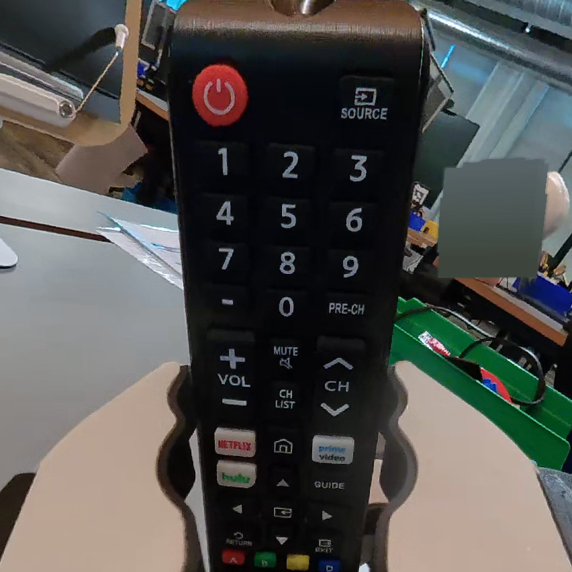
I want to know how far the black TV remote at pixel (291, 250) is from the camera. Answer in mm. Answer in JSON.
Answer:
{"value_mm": 108}
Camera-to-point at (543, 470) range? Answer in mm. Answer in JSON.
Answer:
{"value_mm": 87}
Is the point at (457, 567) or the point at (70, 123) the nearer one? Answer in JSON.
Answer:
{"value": "point at (457, 567)"}
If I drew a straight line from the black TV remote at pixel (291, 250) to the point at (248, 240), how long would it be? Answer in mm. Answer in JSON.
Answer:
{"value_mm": 8}
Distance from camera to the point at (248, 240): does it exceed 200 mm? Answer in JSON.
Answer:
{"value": false}
